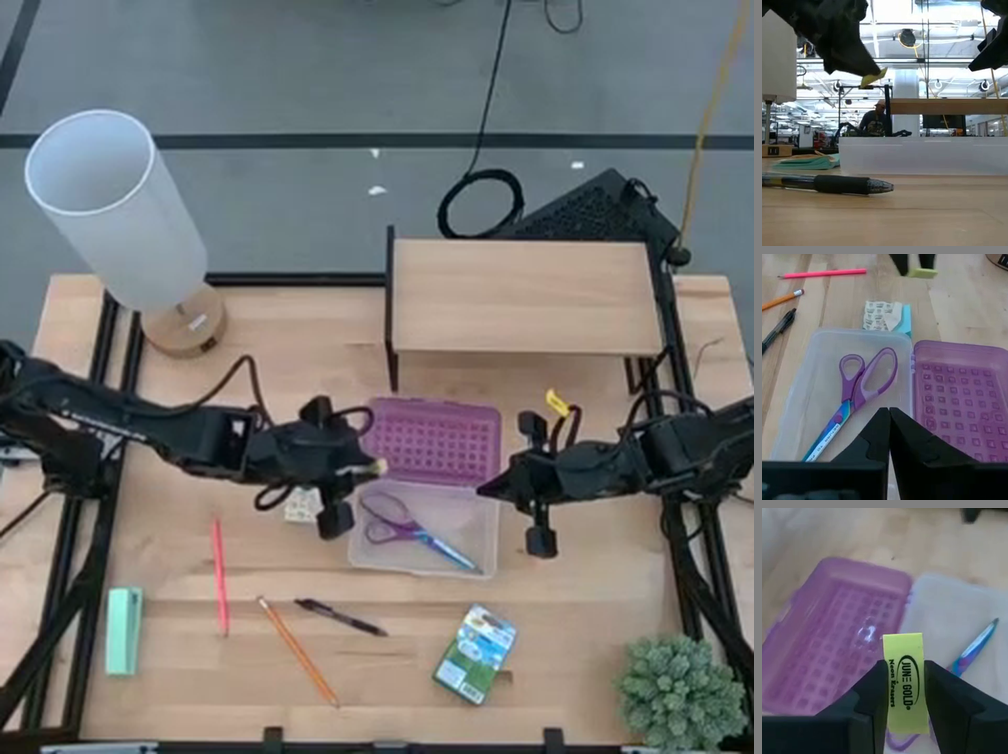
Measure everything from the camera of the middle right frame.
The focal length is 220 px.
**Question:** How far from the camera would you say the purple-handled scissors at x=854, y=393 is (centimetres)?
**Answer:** 26.2 centimetres

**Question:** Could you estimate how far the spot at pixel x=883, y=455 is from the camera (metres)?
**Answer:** 0.061 metres

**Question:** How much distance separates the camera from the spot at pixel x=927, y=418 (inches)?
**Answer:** 10.4 inches

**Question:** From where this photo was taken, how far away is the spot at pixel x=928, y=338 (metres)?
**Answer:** 0.349 metres

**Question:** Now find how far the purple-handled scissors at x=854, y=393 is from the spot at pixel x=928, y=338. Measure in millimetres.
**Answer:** 156 millimetres

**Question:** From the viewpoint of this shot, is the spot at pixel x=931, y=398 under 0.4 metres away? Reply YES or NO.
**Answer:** YES

